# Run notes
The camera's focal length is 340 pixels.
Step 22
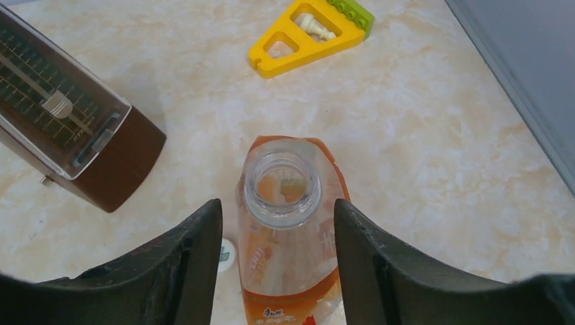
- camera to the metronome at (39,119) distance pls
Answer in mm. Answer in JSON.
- {"estimate_mm": 229}
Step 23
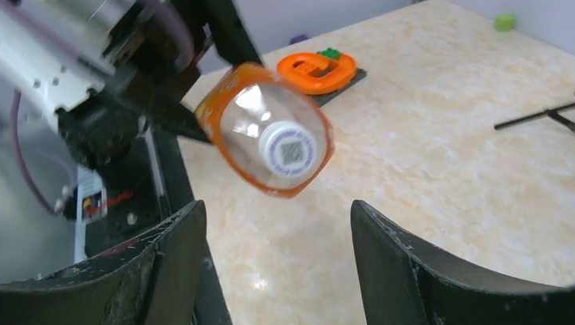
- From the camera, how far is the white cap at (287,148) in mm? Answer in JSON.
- {"estimate_mm": 179}
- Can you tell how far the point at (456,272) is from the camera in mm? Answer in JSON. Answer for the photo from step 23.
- {"estimate_mm": 75}
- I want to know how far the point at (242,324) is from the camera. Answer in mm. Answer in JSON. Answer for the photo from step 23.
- {"estimate_mm": 364}
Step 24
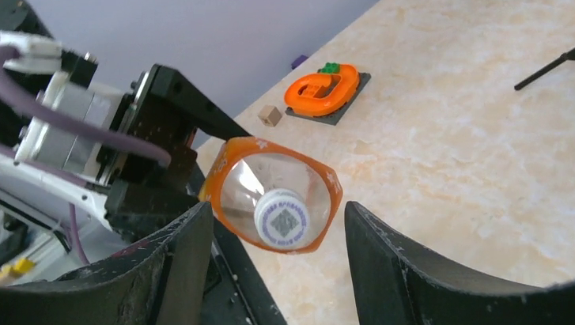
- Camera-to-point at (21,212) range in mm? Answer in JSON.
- {"estimate_mm": 693}
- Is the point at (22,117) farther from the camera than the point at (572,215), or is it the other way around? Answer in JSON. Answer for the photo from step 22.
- {"estimate": "point at (572,215)"}
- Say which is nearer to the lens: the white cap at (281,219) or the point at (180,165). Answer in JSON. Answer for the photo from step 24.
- {"estimate": "white cap at (281,219)"}
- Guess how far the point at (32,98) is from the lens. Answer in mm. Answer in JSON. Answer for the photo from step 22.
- {"estimate_mm": 219}
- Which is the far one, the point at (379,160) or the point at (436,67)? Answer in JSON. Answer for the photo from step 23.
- {"estimate": "point at (436,67)"}
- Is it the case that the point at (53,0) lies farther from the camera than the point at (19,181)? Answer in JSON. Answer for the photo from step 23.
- {"estimate": false}
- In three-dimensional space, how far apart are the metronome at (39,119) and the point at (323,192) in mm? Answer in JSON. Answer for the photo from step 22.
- {"estimate_mm": 205}
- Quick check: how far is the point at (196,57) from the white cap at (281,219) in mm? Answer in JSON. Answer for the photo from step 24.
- {"estimate_mm": 643}
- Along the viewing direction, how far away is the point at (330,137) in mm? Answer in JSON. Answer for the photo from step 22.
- {"estimate_mm": 353}
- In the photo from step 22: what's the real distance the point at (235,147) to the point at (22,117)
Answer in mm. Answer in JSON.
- {"estimate_mm": 176}
